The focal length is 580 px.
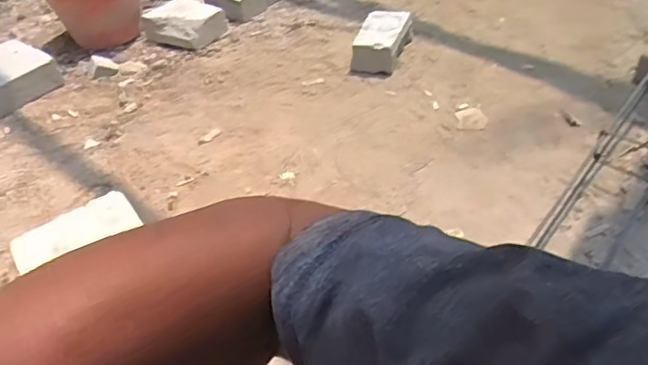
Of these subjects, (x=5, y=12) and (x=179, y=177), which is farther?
(x=5, y=12)

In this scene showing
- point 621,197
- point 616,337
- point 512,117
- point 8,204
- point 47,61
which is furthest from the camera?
point 47,61

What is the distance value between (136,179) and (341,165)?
405 mm

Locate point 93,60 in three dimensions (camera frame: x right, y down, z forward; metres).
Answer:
(-0.581, -0.307, 1.452)

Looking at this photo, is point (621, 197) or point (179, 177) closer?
point (621, 197)

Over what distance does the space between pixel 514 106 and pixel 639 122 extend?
0.25 meters

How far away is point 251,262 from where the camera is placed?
9.53 inches

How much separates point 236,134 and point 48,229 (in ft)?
1.40

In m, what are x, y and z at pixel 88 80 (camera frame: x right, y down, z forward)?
(-0.583, -0.251, 1.427)

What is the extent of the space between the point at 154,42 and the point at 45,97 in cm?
30.9

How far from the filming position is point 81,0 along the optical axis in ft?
4.80

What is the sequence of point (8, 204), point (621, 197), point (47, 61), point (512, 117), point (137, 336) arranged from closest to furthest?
point (137, 336), point (621, 197), point (8, 204), point (512, 117), point (47, 61)

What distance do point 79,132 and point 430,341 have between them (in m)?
1.24

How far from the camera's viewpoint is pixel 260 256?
245mm

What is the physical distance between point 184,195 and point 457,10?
36.82 inches

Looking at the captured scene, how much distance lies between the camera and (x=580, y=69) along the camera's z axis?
1.41 metres

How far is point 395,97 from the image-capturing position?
1.28 meters

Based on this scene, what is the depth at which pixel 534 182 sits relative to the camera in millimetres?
1089

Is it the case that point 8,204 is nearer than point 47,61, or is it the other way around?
point 8,204

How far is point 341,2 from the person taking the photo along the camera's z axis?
1645 mm

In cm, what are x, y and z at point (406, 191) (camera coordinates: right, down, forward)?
(15.0, 1.6, 105.9)

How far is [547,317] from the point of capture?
16.3 cm

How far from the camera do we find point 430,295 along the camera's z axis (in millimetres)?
200
